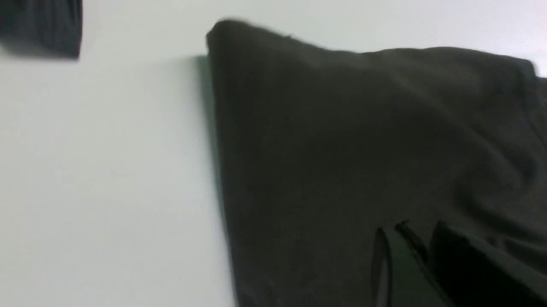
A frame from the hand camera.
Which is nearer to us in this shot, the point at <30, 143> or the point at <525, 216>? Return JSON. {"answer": "point at <30, 143>"}
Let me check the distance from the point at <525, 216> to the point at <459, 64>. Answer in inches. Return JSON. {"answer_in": 6.2}
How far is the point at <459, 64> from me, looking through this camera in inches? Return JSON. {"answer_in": 15.2}
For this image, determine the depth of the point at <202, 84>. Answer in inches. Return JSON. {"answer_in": 12.4}
